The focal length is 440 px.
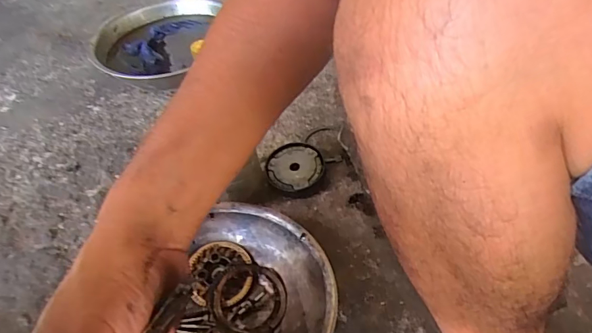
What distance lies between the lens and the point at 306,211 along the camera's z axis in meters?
0.768

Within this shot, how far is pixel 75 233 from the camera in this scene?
30.26 inches

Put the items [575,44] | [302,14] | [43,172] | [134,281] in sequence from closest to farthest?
[575,44] → [134,281] → [302,14] → [43,172]

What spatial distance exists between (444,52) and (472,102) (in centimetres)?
2.2

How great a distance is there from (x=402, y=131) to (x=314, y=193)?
2.013 ft

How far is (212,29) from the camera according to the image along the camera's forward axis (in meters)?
0.321

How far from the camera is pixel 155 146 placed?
296mm

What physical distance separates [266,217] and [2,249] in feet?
1.528

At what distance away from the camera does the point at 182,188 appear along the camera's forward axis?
0.992 feet

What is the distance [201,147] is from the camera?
307 millimetres

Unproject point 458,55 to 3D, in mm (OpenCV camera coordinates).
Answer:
(58, -40, 159)

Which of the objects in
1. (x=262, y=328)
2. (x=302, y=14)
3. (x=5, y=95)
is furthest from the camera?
(x=5, y=95)

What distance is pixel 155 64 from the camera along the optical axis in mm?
1016

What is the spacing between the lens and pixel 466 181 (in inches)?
7.70

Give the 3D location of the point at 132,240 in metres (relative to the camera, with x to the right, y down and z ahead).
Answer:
(-0.102, 0.046, 0.275)

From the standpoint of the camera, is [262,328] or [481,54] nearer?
[481,54]

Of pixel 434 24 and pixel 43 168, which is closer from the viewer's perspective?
pixel 434 24

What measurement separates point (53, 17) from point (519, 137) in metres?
1.469

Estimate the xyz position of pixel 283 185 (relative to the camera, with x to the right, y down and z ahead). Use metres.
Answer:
(-0.021, 0.034, 0.778)

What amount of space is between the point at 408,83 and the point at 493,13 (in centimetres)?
3.7

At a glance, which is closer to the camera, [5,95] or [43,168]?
[43,168]

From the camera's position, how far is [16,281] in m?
0.701
